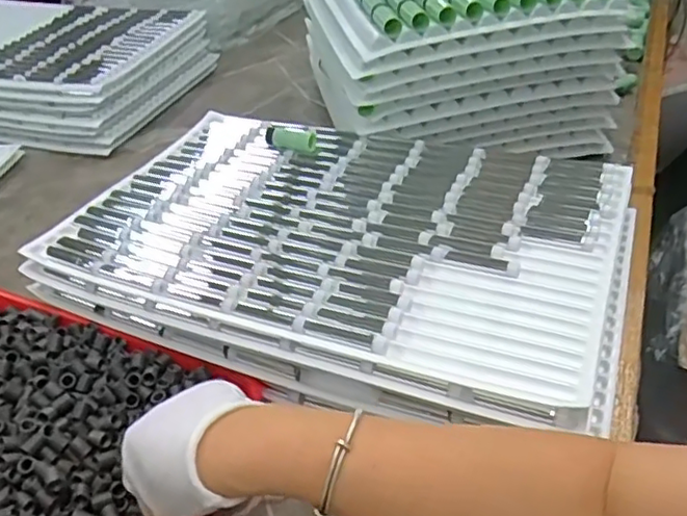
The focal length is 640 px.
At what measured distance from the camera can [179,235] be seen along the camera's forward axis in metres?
0.594

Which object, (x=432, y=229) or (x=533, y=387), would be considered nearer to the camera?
(x=533, y=387)

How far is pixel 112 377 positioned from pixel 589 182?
46.1 cm

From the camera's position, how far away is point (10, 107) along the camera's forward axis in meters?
0.966

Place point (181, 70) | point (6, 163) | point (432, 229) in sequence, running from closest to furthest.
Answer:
point (432, 229), point (6, 163), point (181, 70)

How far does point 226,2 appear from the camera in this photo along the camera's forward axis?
3.875ft

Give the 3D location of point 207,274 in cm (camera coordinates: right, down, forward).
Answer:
(-11.7, 1.4, 54.4)

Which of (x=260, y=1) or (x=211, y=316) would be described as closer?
(x=211, y=316)

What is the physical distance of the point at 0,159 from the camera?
0.939 m

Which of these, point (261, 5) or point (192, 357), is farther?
point (261, 5)

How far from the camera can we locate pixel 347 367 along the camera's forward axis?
18.35 inches

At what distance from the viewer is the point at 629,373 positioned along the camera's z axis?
0.513m

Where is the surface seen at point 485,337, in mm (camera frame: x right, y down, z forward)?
(106, 59, 471)

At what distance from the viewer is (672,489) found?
28.5cm

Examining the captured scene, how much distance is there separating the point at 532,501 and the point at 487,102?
50.9cm

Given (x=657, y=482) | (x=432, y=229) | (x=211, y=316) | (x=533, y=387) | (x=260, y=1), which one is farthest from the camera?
(x=260, y=1)

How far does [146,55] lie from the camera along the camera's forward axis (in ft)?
3.314

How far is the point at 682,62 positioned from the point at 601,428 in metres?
1.553

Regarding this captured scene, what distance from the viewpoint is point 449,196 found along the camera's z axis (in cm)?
61.6

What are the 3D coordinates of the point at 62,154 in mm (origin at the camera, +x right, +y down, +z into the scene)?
(-422, -155, 955)

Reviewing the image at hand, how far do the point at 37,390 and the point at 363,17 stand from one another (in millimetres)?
504

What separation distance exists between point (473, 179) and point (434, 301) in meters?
0.182

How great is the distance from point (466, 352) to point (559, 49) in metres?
0.409
